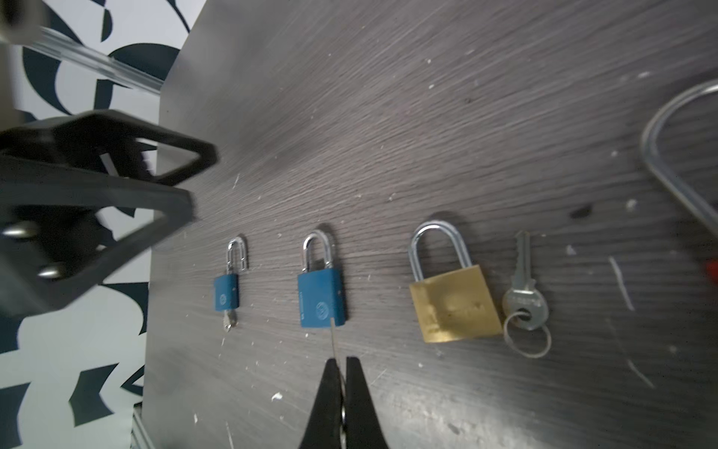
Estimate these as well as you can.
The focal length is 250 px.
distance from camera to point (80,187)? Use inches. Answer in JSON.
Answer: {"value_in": 4.3}
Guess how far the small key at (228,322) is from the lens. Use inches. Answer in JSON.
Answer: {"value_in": 10.6}
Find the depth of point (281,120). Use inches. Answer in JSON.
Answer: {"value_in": 9.5}
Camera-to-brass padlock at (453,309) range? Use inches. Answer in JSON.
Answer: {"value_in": 4.4}
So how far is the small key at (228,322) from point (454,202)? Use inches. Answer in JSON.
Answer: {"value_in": 9.9}
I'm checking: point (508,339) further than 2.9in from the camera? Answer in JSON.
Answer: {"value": true}
